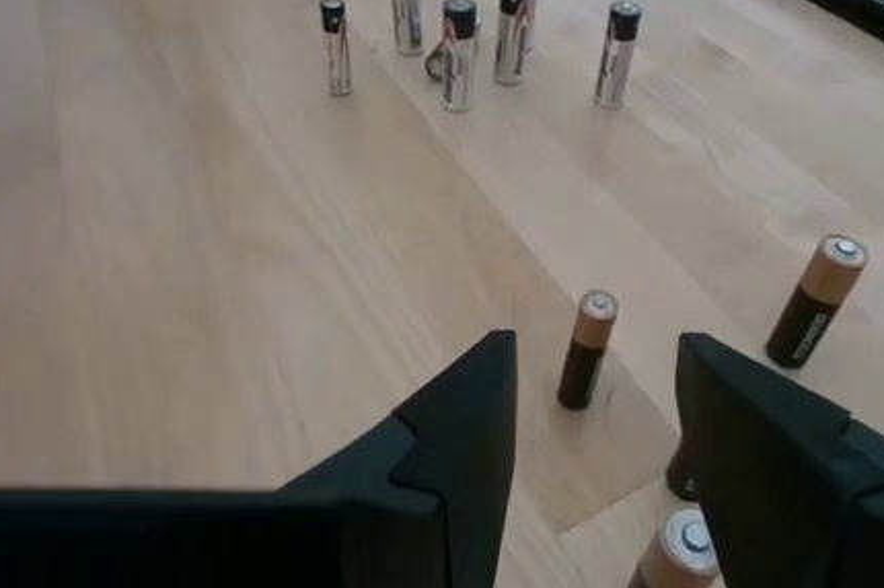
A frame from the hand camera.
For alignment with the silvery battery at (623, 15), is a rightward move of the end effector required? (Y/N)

Y

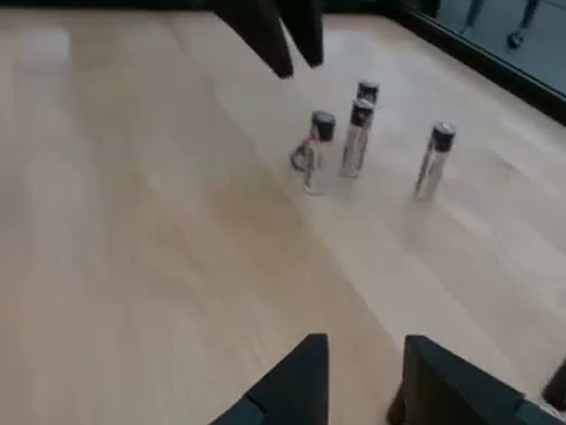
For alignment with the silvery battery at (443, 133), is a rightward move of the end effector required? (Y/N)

Y

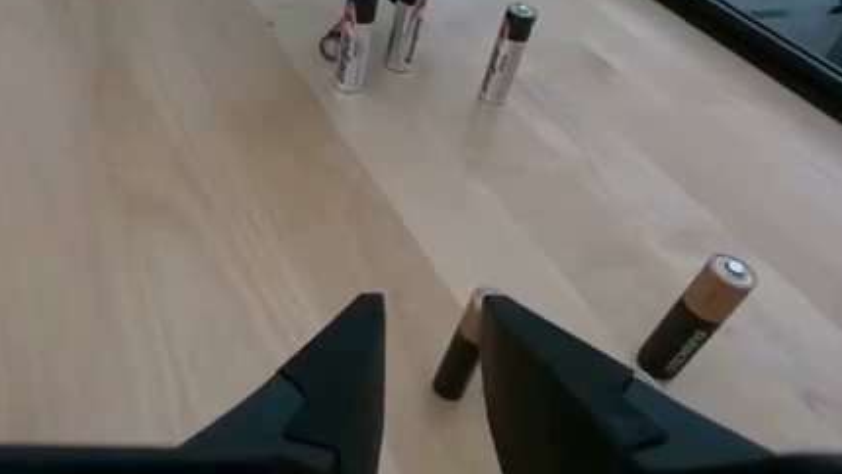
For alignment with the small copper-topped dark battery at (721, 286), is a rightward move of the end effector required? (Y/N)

Y

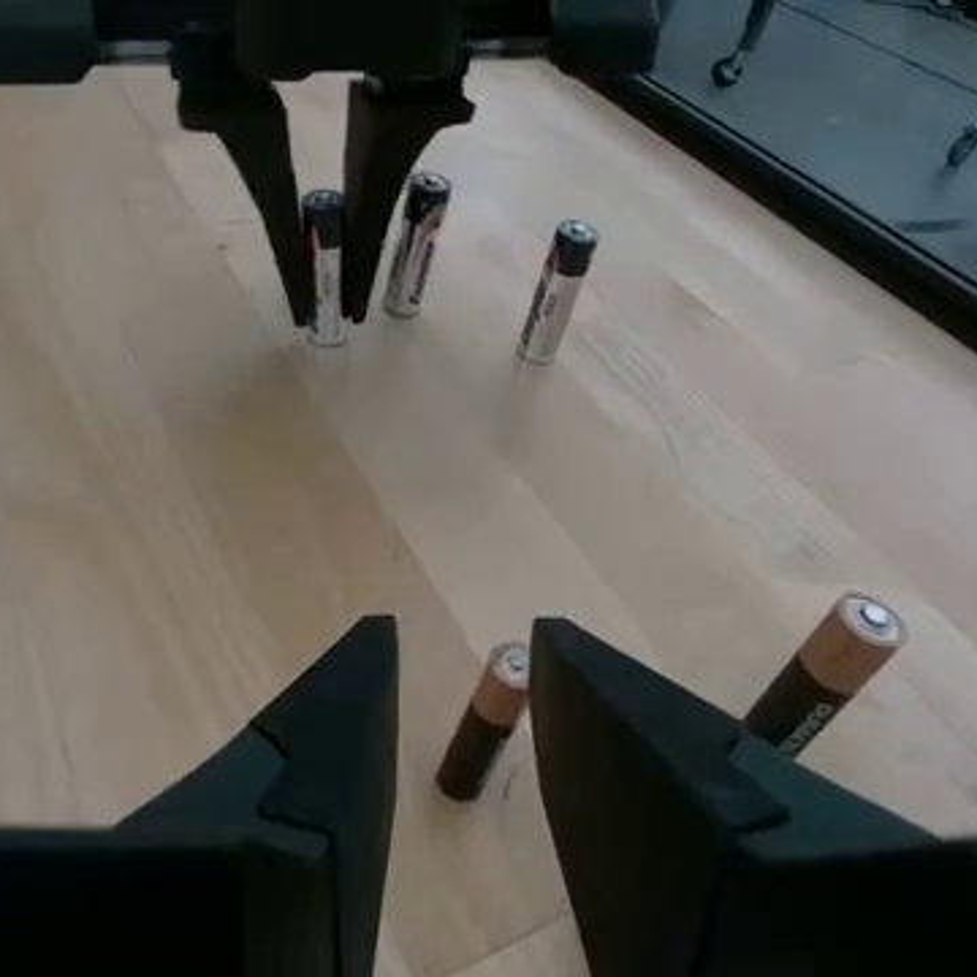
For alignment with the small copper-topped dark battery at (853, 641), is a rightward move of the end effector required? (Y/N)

Y

